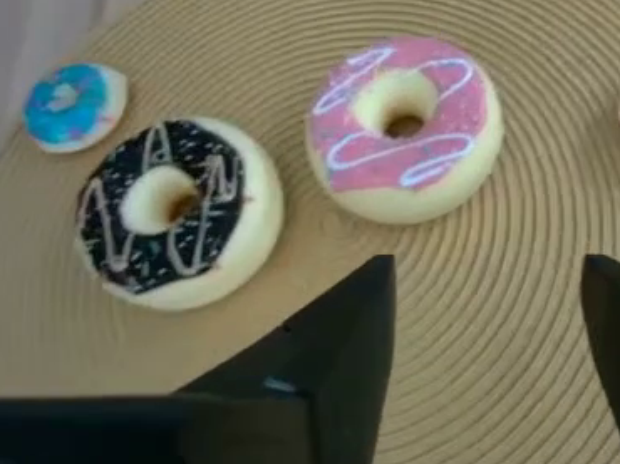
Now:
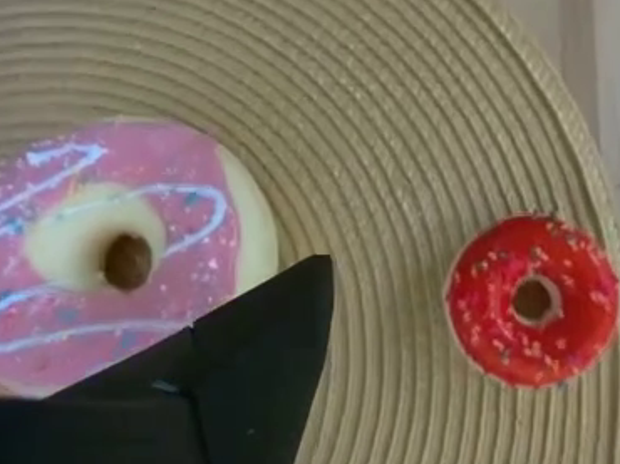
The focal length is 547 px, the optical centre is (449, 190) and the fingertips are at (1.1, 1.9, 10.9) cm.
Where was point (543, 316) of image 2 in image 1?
out of view
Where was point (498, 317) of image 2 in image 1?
out of view
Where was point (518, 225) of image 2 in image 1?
out of view
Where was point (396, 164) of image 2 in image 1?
[563, 59]
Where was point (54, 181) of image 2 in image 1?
[365, 70]
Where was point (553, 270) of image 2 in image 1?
out of view
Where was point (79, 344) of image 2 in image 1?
[397, 157]
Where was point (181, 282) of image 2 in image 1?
[454, 111]
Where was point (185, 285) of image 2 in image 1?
[457, 112]
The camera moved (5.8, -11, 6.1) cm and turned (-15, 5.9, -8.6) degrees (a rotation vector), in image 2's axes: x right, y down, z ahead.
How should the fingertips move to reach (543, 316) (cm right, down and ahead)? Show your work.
Same point in image 1: out of view, so can't triangulate
Depth ~ 15.5 cm
Right of the camera = (x - centre x) * depth / focal length = (543 - 449) * 15.5 / 547 = 2.7 cm
Down from the camera = (y - centre y) * depth / focal length = (316 - 190) * 15.5 / 547 = 3.6 cm
Offset = (right, down, depth) - fingertips = (2.7, 3.6, 15.5) - (1.1, 1.9, 10.9) = (1.6, 1.7, 4.6) cm
Is that point where the fingertips would close? no
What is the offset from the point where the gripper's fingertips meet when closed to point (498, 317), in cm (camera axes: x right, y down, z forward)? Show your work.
Same point in image 1: out of view, so can't triangulate
Depth ~ 14.8 cm
Right of the camera = (x - centre x) * depth / focal length = (498 - 449) * 14.8 / 547 = 1.3 cm
Down from the camera = (y - centre y) * depth / focal length = (317 - 190) * 14.8 / 547 = 3.4 cm
Offset = (right, down, depth) - fingertips = (1.3, 3.4, 14.8) - (1.1, 1.9, 10.9) = (0.2, 1.5, 3.9) cm
Is that point where the fingertips would close? no
